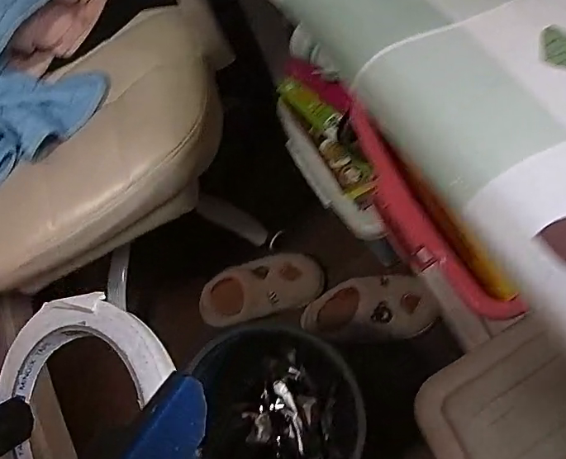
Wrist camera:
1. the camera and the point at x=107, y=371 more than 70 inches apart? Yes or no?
No.
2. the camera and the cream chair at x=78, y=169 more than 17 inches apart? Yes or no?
Yes.
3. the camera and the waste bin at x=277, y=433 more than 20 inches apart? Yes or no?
Yes.
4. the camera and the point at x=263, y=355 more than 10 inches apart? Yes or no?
Yes.
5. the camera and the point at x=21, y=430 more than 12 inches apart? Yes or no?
No.
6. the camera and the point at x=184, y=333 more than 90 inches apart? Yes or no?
No.
